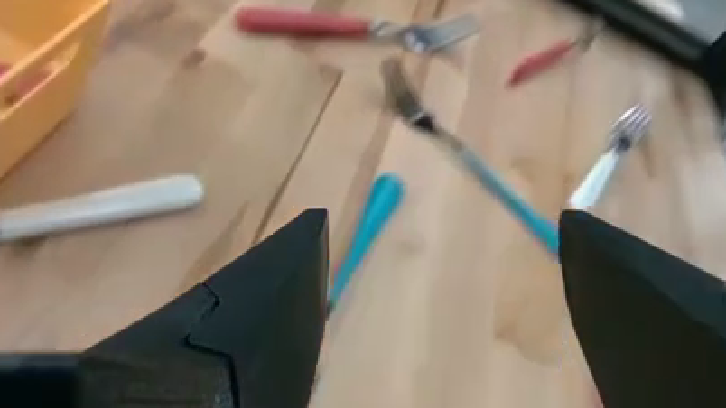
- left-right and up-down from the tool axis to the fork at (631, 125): right by 7.7 in and down by 4.5 in
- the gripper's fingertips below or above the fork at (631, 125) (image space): below
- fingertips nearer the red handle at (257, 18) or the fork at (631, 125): the red handle
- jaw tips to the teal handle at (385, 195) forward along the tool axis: 8.1 in
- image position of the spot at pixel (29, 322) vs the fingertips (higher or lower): lower
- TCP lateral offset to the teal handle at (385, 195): left by 0.6 in
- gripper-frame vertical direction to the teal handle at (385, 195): down
